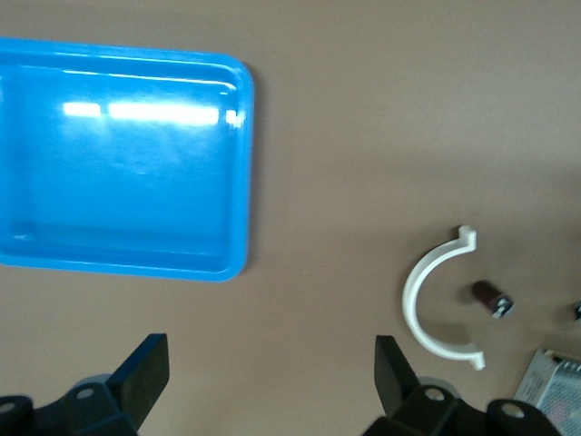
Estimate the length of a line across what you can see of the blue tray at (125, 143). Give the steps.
Physical size ≈ 26.3 cm
Opposite edges: (114, 272), (130, 48)
Size in pixels = √((130 - 114)² + (272 - 48)²) = 225 px
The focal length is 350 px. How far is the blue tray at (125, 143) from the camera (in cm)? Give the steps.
Depth = focal length · physical size / size in pixels = 350 · 26.3 / 225 = 40.9 cm
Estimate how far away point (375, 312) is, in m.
0.478
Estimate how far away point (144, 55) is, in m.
0.374
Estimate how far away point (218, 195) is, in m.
0.441
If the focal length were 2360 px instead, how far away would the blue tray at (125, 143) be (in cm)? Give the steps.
Depth = focal length · physical size / size in pixels = 2360 · 26.3 / 225 = 275.9 cm
